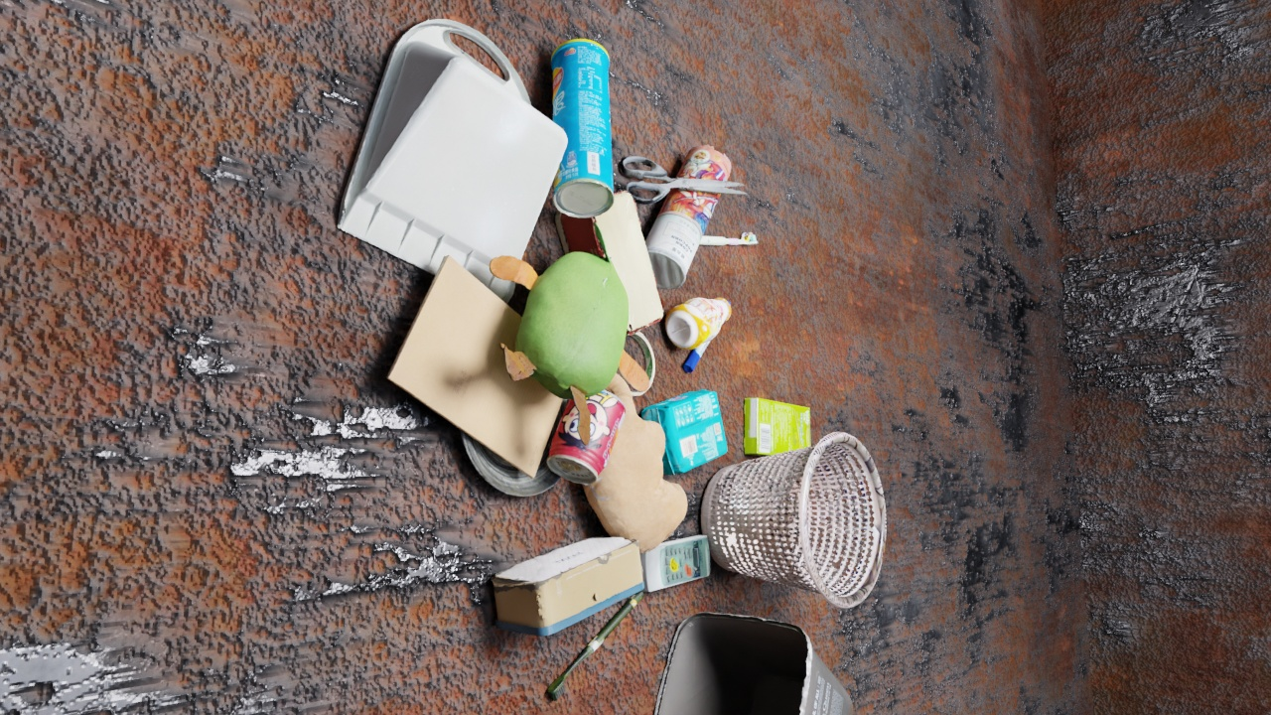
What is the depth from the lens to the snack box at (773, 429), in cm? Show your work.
Edges: (744, 426), (810, 426)
True size parallel to the image plane: about 10.2 cm
Apparent size = 810 - 744 = 66 px
Focal length: about 910 px
Depth = focal length * true size / apparent size = 910 * 10.2 / 66 = 140.6 cm
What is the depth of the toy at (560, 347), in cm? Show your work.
Edges: (544, 271), (588, 444)
True size parallel to the image plane: about 19.3 cm
Apparent size = sqrt((588 - 544)^2 + (444 - 271)^2) = 179 px
Depth = focal length * true size / apparent size = 910 * 19.3 / 179 = 98.1 cm
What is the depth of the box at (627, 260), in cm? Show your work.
Edges: (614, 193), (662, 318)
True size parallel to the image plane: about 16.4 cm
Apparent size = sqrt((662 - 614)^2 + (318 - 193)^2) = 134 px
Depth = focal length * true size / apparent size = 910 * 16.4 / 134 = 111.4 cm
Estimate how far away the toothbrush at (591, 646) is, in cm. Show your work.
Edges: (636, 593), (548, 698)
True size parallel to the image plane: about 16.3 cm
Apparent size = sqrt((636 - 548)^2 + (698 - 593)^2) = 137 px
Depth = focal length * true size / apparent size = 910 * 16.3 / 137 = 108.3 cm
